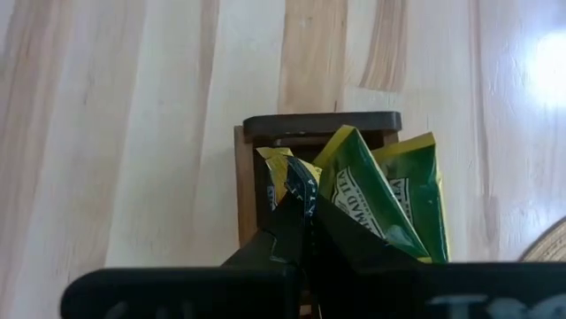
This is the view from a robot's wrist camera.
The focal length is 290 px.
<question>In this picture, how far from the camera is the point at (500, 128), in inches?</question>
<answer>7.8 in</answer>
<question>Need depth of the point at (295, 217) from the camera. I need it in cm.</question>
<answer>8.1 cm</answer>
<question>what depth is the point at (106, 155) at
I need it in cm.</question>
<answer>17.0 cm</answer>
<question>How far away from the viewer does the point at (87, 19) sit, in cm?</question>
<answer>18.1 cm</answer>
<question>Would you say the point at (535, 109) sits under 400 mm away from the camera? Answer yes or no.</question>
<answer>yes</answer>
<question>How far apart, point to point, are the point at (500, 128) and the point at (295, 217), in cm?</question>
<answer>19.3 cm</answer>
